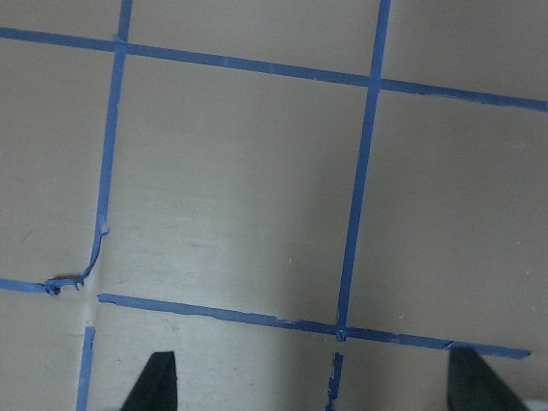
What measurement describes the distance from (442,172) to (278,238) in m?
0.172

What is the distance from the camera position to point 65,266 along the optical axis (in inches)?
17.26

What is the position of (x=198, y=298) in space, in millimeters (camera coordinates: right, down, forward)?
(-74, 92, 439)

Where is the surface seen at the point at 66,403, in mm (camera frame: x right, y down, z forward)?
(-204, 196, 441)

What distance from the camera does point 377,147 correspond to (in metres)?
0.435

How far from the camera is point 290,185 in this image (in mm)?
436

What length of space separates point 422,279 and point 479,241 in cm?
6.7

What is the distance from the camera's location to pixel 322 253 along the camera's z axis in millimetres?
437

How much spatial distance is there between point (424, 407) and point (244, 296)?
8.19 inches

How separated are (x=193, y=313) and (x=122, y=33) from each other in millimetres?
281

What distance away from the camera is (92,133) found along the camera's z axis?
0.435 m

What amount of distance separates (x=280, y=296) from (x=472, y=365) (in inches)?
12.39

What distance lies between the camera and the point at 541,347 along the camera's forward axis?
438 millimetres

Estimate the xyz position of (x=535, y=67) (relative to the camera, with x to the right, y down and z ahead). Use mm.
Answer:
(255, -134, 433)

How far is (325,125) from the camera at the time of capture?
43.5 cm

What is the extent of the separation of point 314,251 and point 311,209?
0.042m

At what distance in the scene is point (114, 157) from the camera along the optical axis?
43.6cm

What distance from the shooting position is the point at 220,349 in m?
0.440
